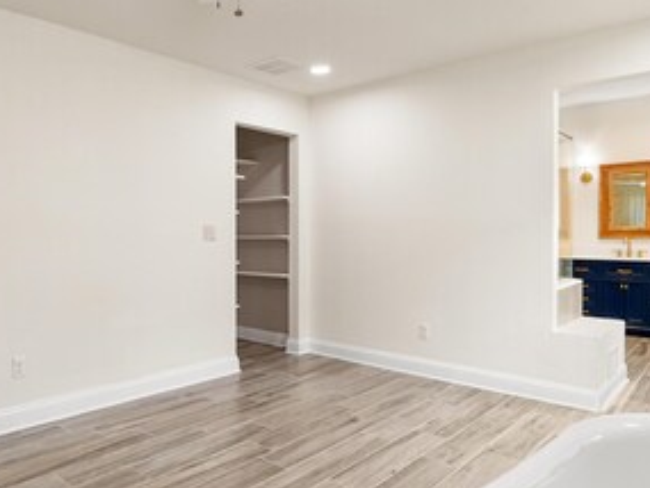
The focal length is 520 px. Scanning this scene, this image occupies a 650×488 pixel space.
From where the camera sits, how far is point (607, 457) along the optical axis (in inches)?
71.7

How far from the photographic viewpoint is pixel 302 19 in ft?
10.1

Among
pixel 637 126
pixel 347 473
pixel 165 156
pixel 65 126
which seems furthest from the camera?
pixel 637 126

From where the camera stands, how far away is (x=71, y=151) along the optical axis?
3.10 m

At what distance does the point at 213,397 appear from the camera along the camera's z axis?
3580 millimetres

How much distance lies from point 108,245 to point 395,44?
242 cm

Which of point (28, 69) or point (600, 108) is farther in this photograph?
point (600, 108)

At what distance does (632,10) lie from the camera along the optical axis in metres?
3.19

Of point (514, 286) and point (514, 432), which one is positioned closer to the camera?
point (514, 432)

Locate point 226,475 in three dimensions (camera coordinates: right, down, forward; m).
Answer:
(-0.49, 1.09, 2.50)

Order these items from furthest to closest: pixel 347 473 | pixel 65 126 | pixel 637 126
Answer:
pixel 637 126 > pixel 65 126 > pixel 347 473

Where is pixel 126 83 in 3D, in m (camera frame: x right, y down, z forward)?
(-1.41, -1.13, 3.39)

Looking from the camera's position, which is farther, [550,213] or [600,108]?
[600,108]

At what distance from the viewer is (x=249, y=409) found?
3.39 metres

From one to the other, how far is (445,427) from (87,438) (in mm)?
2053

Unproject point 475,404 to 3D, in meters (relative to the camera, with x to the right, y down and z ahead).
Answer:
(0.95, 1.04, 3.67)

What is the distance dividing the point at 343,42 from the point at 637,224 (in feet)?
14.4

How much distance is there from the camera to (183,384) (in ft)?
12.5

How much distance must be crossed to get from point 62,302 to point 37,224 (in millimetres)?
511

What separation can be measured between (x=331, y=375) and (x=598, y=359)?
1.83 metres

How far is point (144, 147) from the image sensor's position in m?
3.53

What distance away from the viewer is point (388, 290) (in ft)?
14.9

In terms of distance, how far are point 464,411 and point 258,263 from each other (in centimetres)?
263
